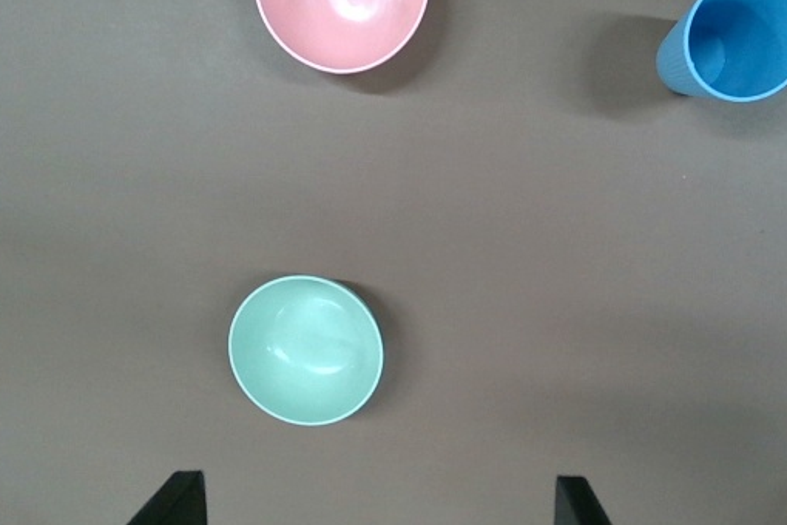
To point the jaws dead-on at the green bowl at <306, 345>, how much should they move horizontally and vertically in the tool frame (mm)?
Left: 97 millimetres; down: 55 millimetres
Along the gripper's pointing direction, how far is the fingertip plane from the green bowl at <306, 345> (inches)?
15.5 inches
